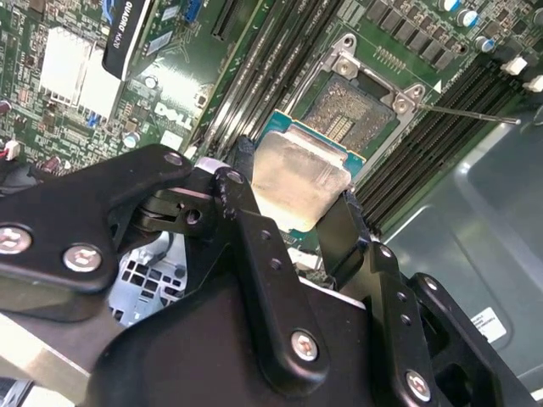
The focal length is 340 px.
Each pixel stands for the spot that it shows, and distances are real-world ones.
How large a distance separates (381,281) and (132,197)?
7.1 centimetres

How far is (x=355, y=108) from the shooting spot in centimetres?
21.9

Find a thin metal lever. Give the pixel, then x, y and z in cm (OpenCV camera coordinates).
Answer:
[468, 113], at (13.0, -5.8, 21.8)

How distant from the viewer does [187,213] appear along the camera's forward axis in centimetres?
10.6

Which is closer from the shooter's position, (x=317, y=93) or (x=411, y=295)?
(x=411, y=295)

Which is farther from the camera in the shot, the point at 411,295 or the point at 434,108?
the point at 434,108

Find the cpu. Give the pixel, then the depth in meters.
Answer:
(305, 190), 0.147 meters

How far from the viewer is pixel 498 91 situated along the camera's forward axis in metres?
0.209

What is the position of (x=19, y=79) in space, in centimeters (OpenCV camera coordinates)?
(-16.0, -7.9, 21.4)

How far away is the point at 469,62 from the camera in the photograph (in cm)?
20.3

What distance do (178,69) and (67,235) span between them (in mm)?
173

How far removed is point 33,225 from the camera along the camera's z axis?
0.061 meters

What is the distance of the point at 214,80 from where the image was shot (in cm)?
21.3

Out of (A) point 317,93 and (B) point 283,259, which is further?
(A) point 317,93

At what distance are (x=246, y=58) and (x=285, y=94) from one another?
3.3 centimetres

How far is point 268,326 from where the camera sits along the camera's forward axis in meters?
0.063

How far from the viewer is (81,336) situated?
5.8cm

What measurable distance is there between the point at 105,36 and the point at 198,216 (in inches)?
6.21

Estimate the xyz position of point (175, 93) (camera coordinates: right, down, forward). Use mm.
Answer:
(-61, -70, 218)
